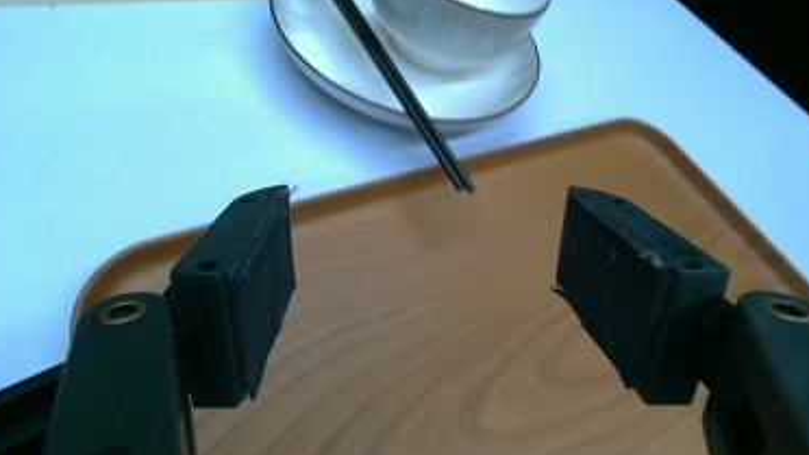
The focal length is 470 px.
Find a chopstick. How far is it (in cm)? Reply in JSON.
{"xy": [386, 62], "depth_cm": 26.4}
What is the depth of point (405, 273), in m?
0.231
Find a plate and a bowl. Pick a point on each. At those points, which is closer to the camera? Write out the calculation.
Plate: at (466, 96), depth ≈ 31.3 cm
Bowl: at (459, 7), depth ≈ 25.1 cm
Comparison: 25.1 < 31.3
Answer: bowl
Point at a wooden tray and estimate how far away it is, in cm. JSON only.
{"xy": [440, 379], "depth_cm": 20.6}
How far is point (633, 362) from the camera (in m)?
0.079
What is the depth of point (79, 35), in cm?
25.9
